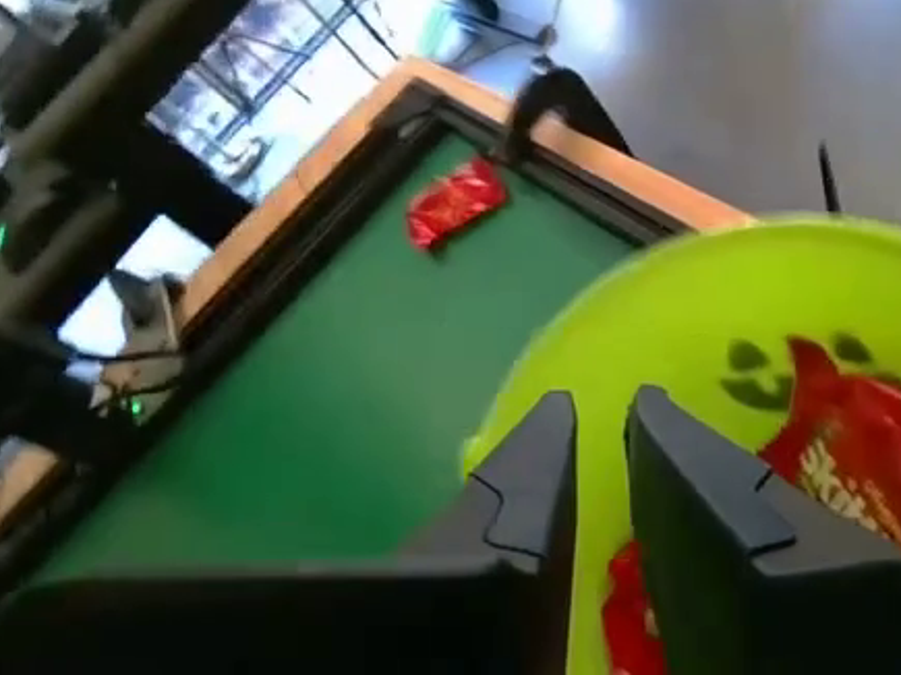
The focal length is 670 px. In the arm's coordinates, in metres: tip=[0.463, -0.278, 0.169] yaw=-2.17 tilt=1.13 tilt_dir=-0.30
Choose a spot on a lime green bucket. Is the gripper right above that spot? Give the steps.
Lime green bucket: pixel (680, 324)
Spot straight below the gripper: (849, 649)
Offset right in the picture ≈ -0.009 m
Offset up in the picture ≈ 0.076 m
Picture right, in the arm's axes = (cos(yaw), sin(yaw)) = (cos(-2.17), sin(-2.17)) = (-0.564, -0.826)
Picture up, in the arm's axes = (-sin(yaw), cos(yaw)) = (0.826, -0.564)
Move = offset right · picture right + offset up · picture up = -0.009 · (-0.564, -0.826) + 0.076 · (0.826, -0.564) = (0.068, -0.035) m
Goal = tip + move = (0.463, -0.278) + (0.068, -0.035) = (0.531, -0.313) m
Distance to move = √(0.068² + (-0.035)²) = 0.076 m
Lined up (within 0.02 m)? 0.076 ≥ 0.02, so no
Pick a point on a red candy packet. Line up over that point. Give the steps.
Red candy packet: pixel (887, 450)
Spot straight below the gripper: (849, 649)
Offset right in the picture ≈ 0.035 m
Offset up in the picture ≈ 0.031 m
Picture right, in the arm's axes = (cos(yaw), sin(yaw)) = (cos(-2.17), sin(-2.17)) = (-0.564, -0.826)
Picture up, in the arm's axes = (-sin(yaw), cos(yaw)) = (0.826, -0.564)
Move = offset right · picture right + offset up · picture up = 0.035 · (-0.564, -0.826) + 0.031 · (0.826, -0.564) = (0.006, -0.046) m
Goal = tip + move = (0.463, -0.278) + (0.006, -0.046) = (0.469, -0.324) m
Distance to move = √(0.006² + (-0.046)²) = 0.046 m
Lined up to begin with (within 0.02 m)? 0.046 ≥ 0.02, so no
